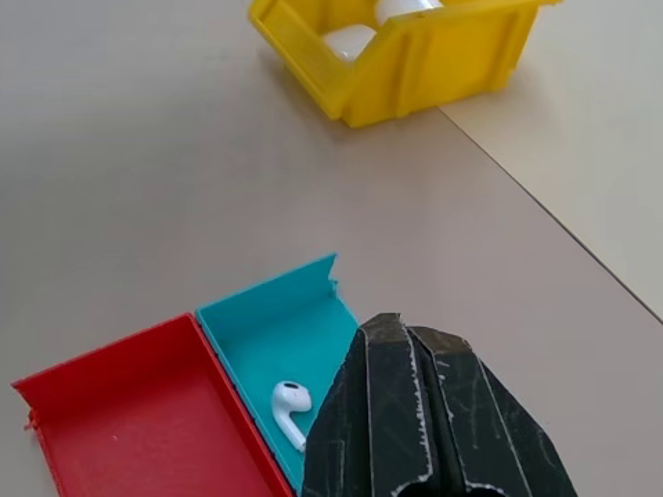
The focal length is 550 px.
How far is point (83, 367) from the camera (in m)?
0.212
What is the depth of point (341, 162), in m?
0.336
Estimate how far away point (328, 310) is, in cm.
26.8
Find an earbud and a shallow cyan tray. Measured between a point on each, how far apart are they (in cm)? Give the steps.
Earbud: pixel (291, 396), depth ≈ 23.5 cm
Shallow cyan tray: pixel (168, 478), depth ≈ 21.6 cm
Offset in the image plane ≈ 5.5 cm
Depth offset = 23.5 - 21.6 = 1.9 cm
Distance = √(offset in the image plane² + depth offset²) = √(5.5² + 1.9²) = 5.8 cm
